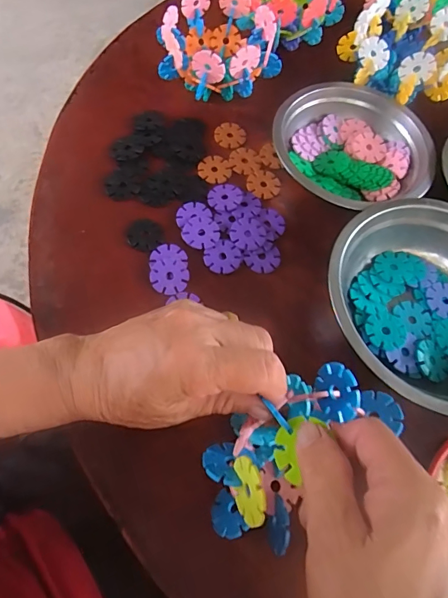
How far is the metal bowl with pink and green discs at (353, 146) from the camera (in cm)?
39.7
